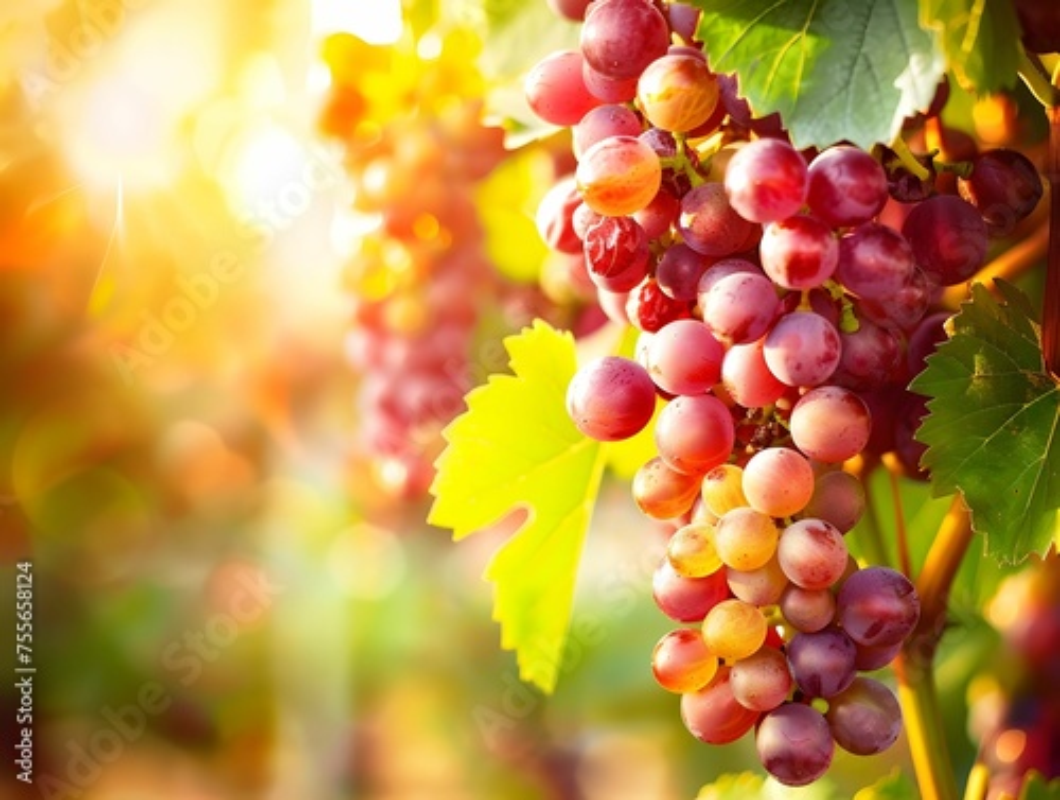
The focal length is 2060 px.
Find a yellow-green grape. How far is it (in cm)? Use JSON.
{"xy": [745, 540], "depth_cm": 41.8}
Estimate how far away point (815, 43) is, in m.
0.414
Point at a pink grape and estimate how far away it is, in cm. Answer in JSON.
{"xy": [611, 397], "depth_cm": 43.1}
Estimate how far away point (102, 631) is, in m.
0.858
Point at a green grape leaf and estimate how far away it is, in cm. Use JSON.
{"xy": [535, 482], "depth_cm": 52.5}
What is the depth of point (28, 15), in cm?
68.5
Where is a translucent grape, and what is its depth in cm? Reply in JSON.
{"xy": [946, 238], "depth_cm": 42.3}
